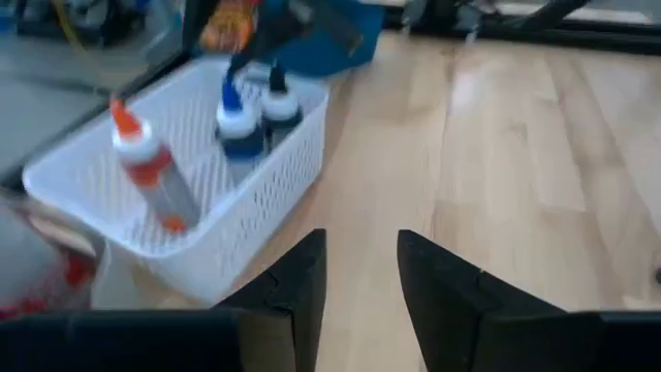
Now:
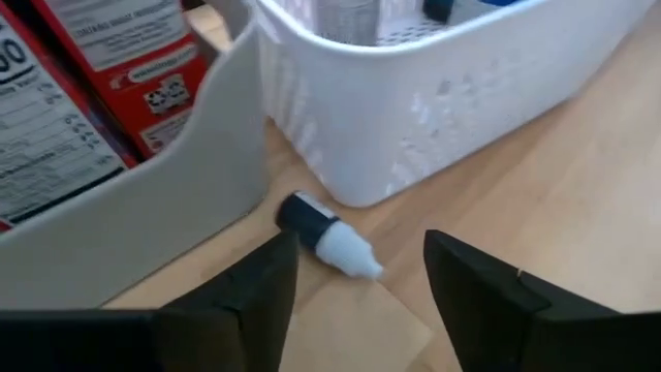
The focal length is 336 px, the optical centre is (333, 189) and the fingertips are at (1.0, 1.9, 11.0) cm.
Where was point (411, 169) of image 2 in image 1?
[237, 264]
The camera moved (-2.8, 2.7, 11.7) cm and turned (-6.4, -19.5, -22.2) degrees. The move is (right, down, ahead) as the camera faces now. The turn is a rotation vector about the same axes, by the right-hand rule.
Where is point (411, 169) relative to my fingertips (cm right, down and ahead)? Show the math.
Same point in image 1: (237, 264)
Lens distortion: small
With the camera's turn undone = (237, 264) rotated by (6.4, 19.5, 22.2) degrees = (339, 206)
Shift in x = 339 - 411 = -72 px
Pixels from centre = 339 - 333 = 6 px
Depth = (focal length · move right - pixels from centre · move ahead) / shift = (336 · (-2.8) - 6 · 11.7) / (-72) = (-940.8 - 70.2) / (-72) = -1011 / (-72) = 14.0 cm
Right of the camera = (x - centre x) · depth / focal length = (411 - 333) · 14.0 / 336 = 3.2 cm
Down from the camera = (y - centre y) · depth / focal length = (169 - 189) · 14.0 / 336 = -0.8 cm
Offset = (right, down, depth) - fingertips = (3.2, -0.8, 14.0) - (1.0, 1.9, 11.0) = (2.2, -2.7, 3.0) cm
Would closing now pinch that exact spot? no
